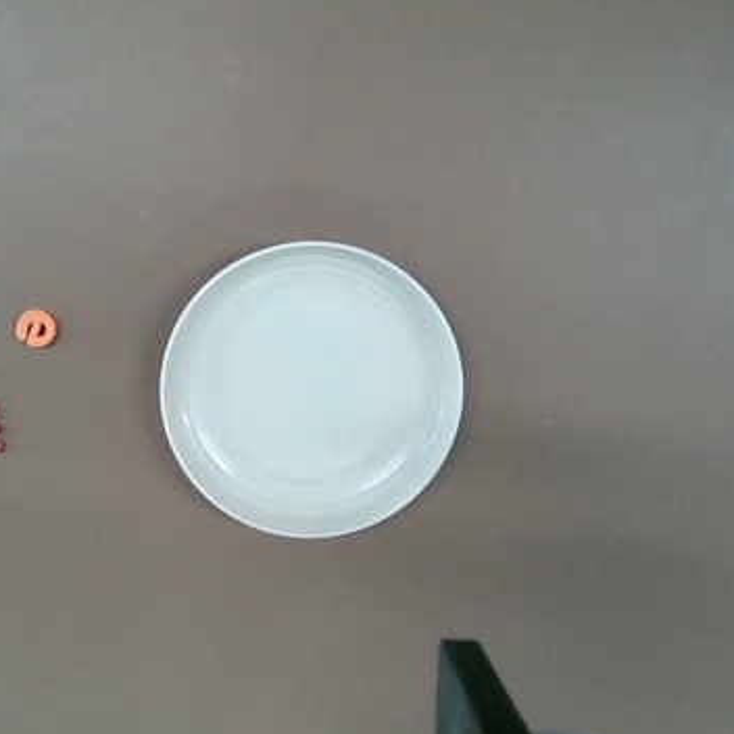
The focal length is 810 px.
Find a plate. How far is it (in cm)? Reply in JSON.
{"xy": [309, 380], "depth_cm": 54.7}
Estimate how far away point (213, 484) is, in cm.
55.0
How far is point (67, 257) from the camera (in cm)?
54.1
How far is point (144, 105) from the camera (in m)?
0.523
